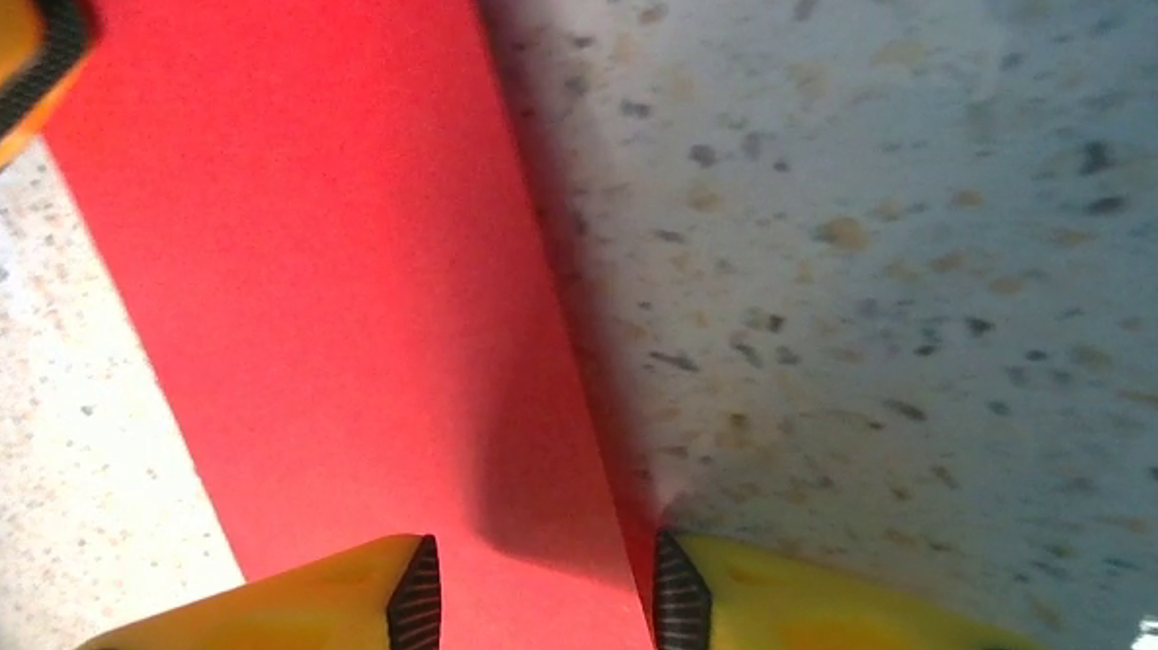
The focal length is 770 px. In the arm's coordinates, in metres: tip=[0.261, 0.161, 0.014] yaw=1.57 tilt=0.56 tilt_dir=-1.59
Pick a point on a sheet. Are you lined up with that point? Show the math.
Sheet: at (301, 162)
Where the gripper would land: (579, 531)
Gap right in the picture ≈ -0.041 m
Gap up in the picture ≈ 0.044 m
Picture right, in the arm's axes = (cos(yaw), sin(yaw)) = (cos(1.57), sin(1.57)) = (0.001, 1.000)
Picture up, in the arm's axes = (-sin(yaw), cos(yaw)) = (-1.000, 0.001)
Move = gap right × picture right + gap up × picture up = -0.041 × (0.001, 1.000) + 0.044 × (-1.000, 0.001) = (-0.044, -0.041) m
Target = tip + move = (0.261, 0.161) + (-0.044, -0.041) = (0.217, 0.120) m
Length of the move = √((-0.044)² + (-0.041)²) = 0.060 m
Lined up (within 0.02 m)? 0.060 ≥ 0.02, so no
